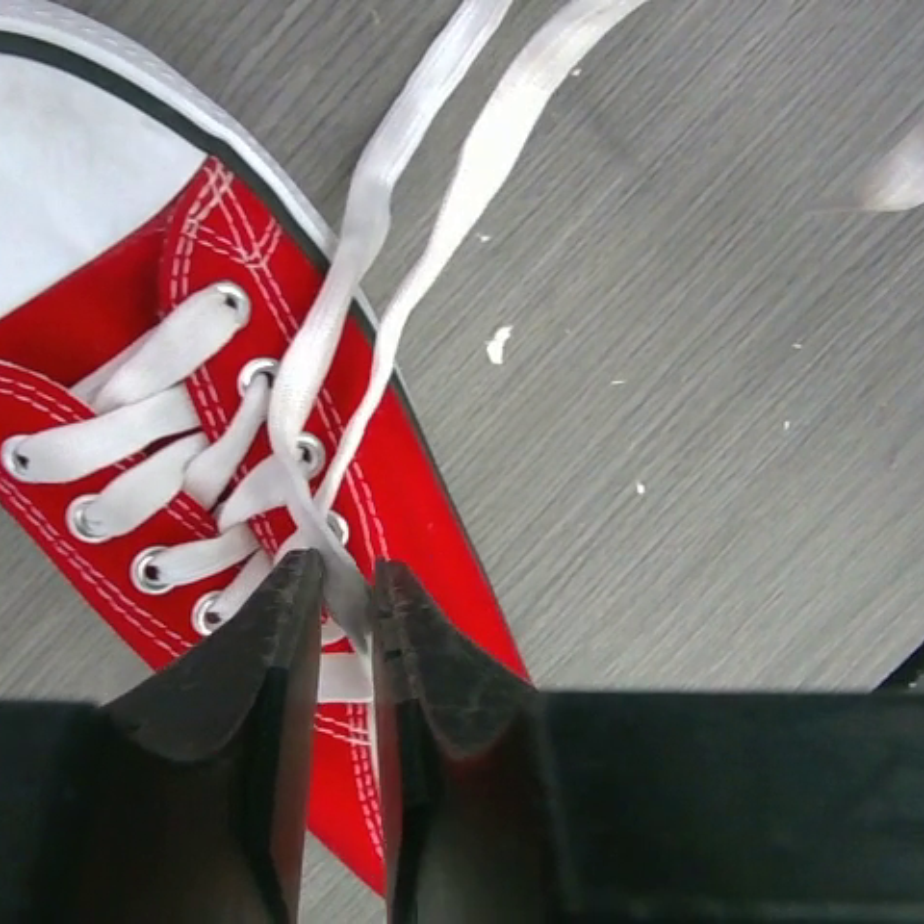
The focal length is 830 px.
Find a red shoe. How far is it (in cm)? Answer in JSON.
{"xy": [76, 239], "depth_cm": 14.6}
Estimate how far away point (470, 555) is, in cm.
19.4
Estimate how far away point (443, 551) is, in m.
0.18
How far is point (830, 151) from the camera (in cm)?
22.3
